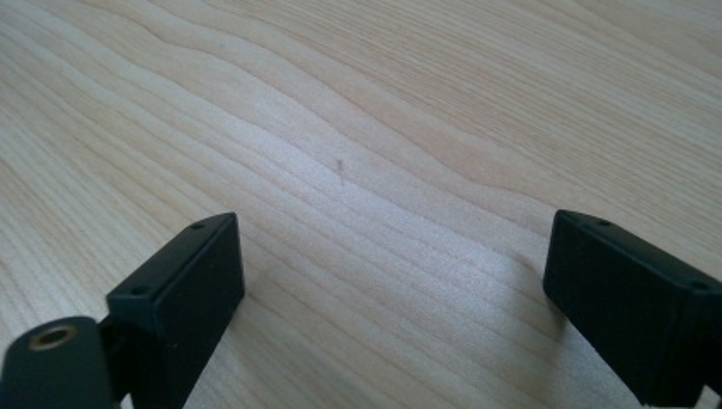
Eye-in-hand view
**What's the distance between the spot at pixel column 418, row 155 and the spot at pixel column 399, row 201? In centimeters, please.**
1.9 cm

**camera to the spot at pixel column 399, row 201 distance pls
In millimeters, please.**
115 mm

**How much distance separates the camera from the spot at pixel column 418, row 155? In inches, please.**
4.8 in

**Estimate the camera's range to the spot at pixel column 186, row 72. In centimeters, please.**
14.2 cm

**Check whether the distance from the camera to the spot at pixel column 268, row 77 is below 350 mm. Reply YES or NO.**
YES

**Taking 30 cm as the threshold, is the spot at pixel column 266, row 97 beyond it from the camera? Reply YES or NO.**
NO

